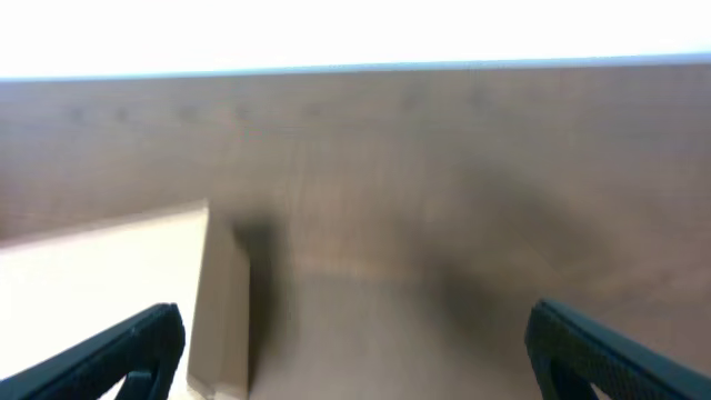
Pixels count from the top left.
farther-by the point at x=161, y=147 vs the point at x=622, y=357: 434 mm
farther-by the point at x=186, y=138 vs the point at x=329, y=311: 164 mm
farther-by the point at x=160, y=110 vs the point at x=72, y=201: 89 mm
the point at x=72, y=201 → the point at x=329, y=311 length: 372 mm
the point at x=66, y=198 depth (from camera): 463 mm
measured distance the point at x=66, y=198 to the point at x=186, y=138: 167 mm
